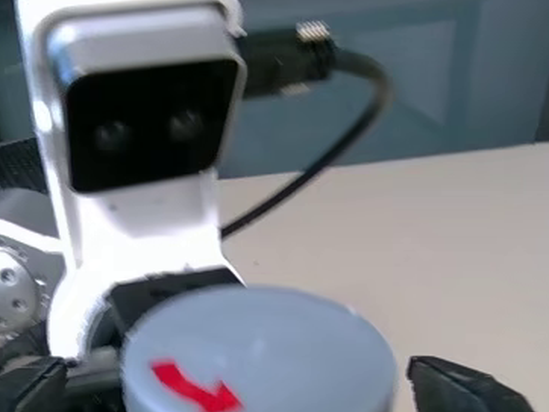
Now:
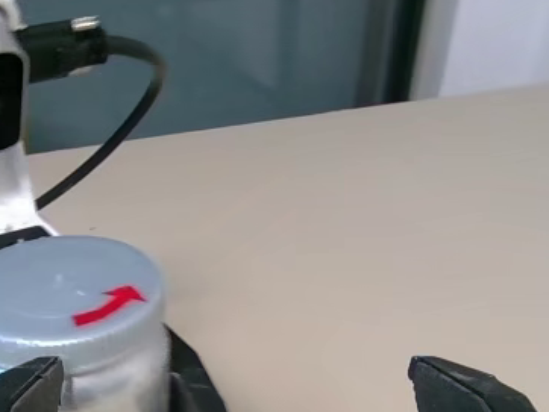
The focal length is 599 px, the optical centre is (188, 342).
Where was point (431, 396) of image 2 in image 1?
on the gripper
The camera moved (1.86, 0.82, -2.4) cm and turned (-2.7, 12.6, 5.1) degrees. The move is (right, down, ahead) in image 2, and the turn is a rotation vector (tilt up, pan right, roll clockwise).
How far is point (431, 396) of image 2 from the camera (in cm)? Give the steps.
In image 1: it moves with the camera, so can't triangulate
Depth by eye ~ 11.4 cm
